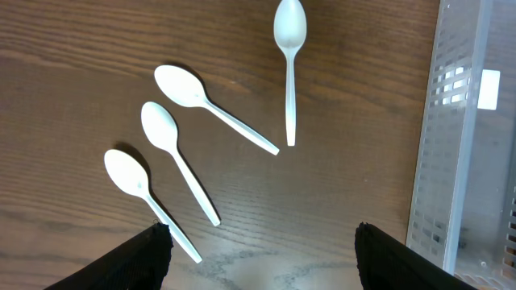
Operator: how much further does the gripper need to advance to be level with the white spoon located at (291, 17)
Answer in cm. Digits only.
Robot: 25.6
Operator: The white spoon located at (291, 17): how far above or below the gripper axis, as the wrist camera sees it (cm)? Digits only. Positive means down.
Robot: -7.3
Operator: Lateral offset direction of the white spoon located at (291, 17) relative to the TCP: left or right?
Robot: right
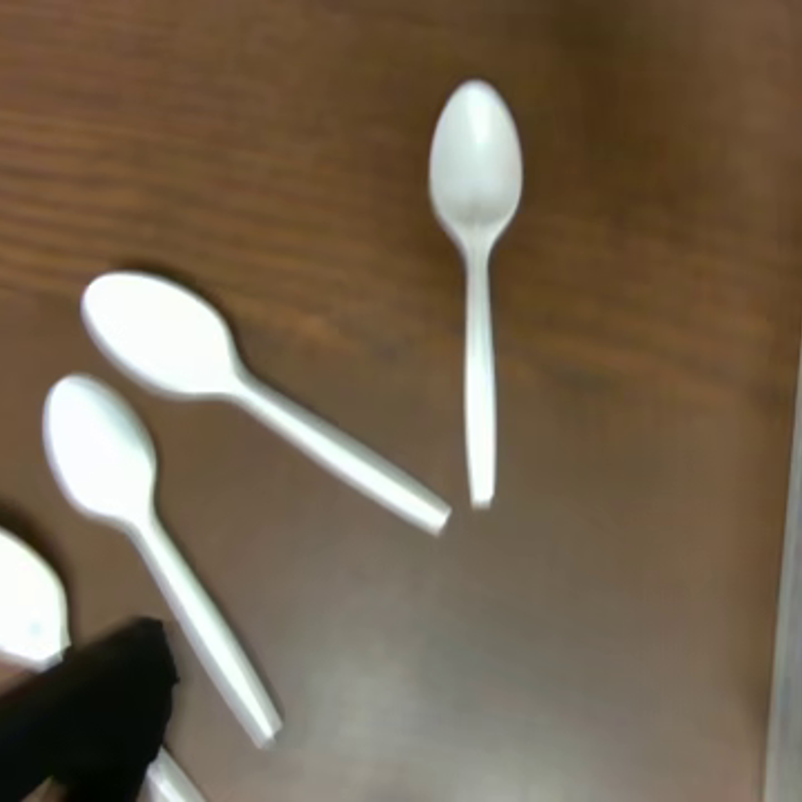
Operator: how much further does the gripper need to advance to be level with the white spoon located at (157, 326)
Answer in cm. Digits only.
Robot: 20.2
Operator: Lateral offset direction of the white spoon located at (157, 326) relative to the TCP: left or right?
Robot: left
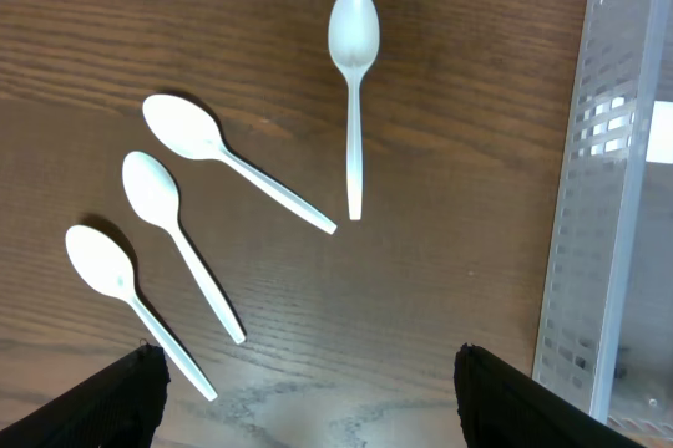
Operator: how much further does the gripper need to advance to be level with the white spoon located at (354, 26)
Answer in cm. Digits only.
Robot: 25.4
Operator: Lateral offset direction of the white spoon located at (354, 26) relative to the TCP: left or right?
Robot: right
